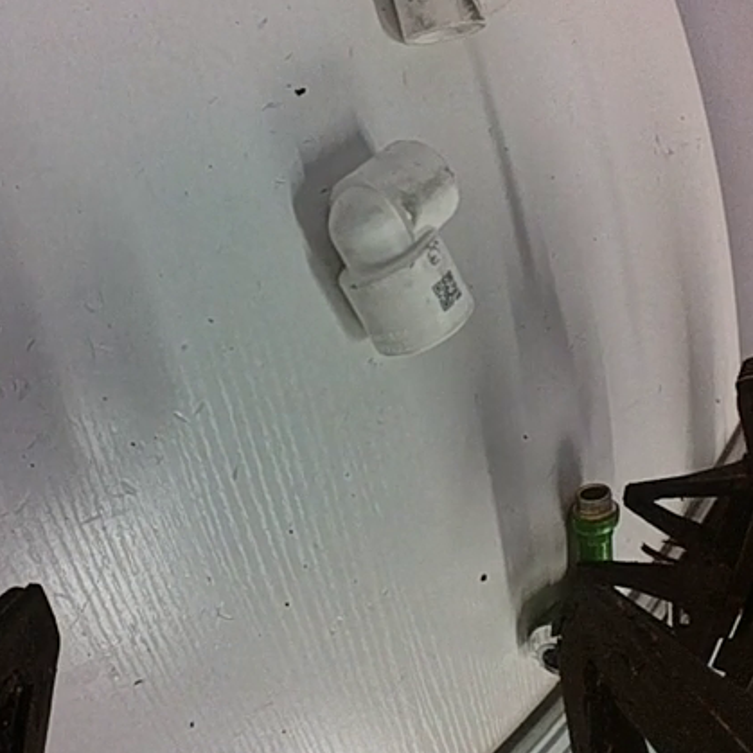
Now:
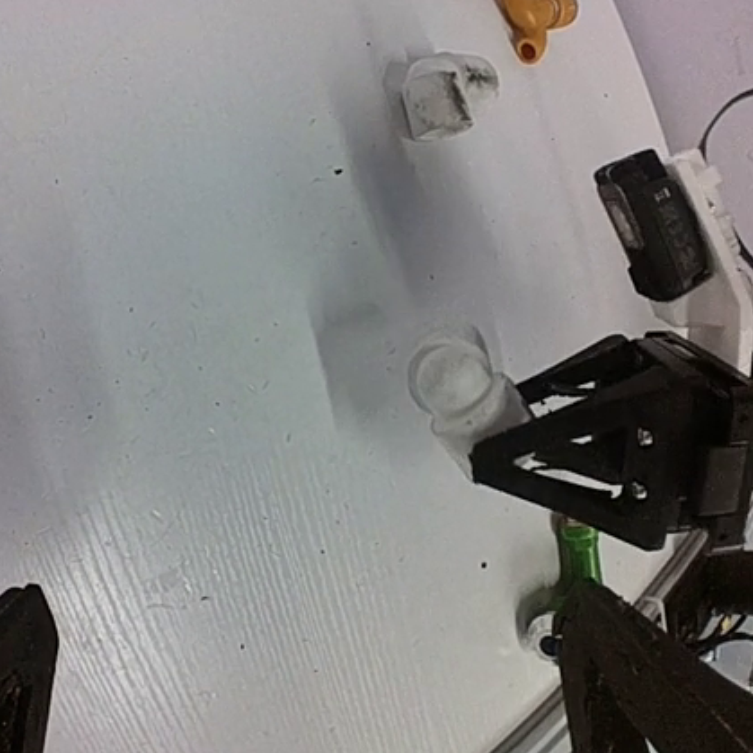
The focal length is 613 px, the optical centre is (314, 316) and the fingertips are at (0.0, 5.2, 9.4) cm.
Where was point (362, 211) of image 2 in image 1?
[334, 145]
